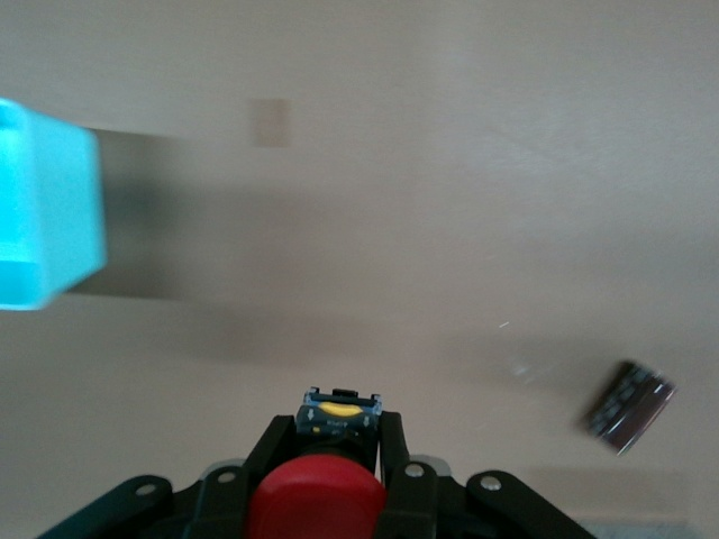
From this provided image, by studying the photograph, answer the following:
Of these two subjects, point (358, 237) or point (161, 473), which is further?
point (161, 473)

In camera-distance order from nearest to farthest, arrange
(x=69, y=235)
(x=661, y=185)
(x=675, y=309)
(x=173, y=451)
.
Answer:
1. (x=69, y=235)
2. (x=661, y=185)
3. (x=675, y=309)
4. (x=173, y=451)

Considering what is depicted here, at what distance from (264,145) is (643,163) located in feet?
0.823

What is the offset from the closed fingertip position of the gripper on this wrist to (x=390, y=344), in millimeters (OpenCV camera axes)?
(30, -12, 152)

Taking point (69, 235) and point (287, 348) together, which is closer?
point (69, 235)

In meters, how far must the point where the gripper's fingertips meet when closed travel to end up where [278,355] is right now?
0.162

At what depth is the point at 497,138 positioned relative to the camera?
0.283 m

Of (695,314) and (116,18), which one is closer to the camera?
(116,18)

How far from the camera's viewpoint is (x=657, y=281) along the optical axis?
1.005 ft

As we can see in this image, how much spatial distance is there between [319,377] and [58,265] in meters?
0.181

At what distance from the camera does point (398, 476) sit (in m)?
0.115

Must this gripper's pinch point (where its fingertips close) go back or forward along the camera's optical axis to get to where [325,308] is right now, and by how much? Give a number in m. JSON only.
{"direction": "forward", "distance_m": 0.145}

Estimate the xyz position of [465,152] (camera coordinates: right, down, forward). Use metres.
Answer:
(0.067, -0.080, 0.285)

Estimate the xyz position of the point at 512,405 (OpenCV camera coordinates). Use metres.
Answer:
(0.113, 0.100, 0.328)

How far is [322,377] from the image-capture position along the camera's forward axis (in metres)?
0.322

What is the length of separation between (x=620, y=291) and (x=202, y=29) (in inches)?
12.96

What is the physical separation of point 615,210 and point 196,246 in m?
0.288

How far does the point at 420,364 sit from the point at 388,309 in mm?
49

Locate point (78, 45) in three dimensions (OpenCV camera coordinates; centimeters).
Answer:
(-17.7, -14.2, 26.8)

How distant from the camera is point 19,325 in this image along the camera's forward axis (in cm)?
31.1

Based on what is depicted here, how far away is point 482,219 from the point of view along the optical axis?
29.5cm

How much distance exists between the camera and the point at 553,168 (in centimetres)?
28.8

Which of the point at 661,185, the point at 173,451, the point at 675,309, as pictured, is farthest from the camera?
the point at 173,451

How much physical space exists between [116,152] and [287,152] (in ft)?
0.368

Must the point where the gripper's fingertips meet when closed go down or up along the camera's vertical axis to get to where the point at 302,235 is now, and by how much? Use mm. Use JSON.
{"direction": "up", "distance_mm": 89}

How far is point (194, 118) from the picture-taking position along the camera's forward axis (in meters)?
0.279

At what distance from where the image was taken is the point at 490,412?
1.082 feet
